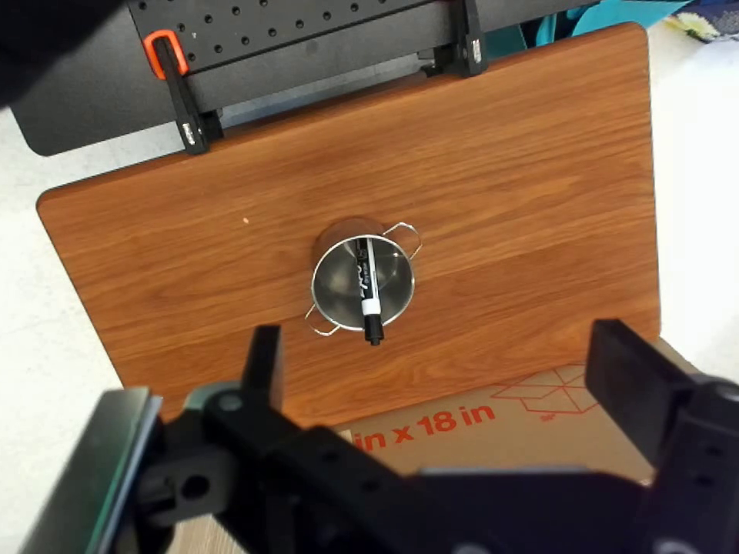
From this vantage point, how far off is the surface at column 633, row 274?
63 centimetres

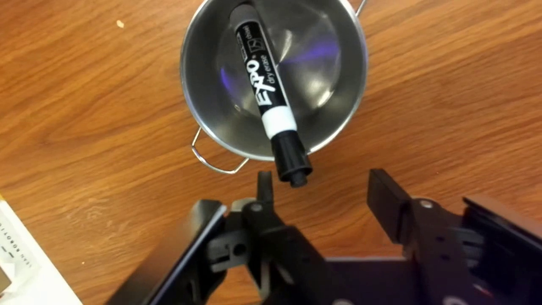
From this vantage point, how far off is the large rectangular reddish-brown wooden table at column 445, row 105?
23 centimetres

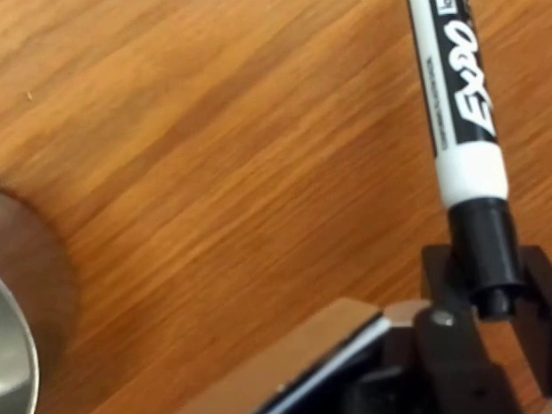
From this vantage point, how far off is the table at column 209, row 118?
27 centimetres

